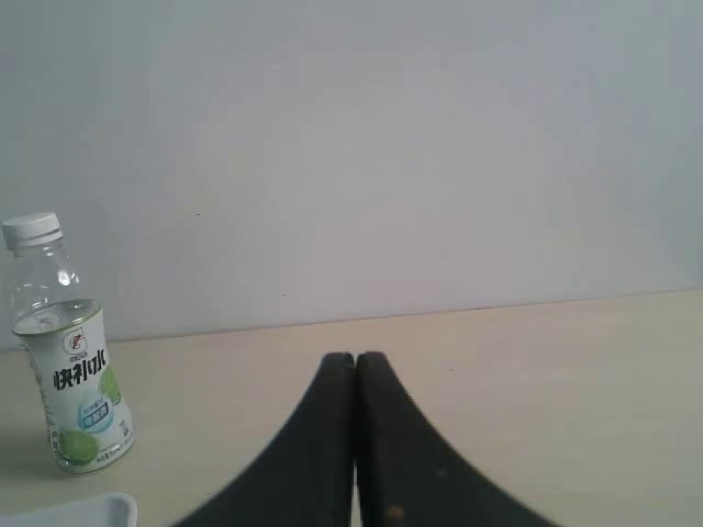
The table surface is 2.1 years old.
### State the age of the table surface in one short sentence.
The table surface is 2.1 years old.

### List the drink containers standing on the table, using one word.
Bottle

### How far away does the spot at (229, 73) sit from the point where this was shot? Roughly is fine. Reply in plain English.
Looks like 62 centimeters.

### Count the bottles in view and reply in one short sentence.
There is one bottle.

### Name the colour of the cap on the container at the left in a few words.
It is white.

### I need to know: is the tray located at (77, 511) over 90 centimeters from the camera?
no

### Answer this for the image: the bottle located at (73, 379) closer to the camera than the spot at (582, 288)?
yes

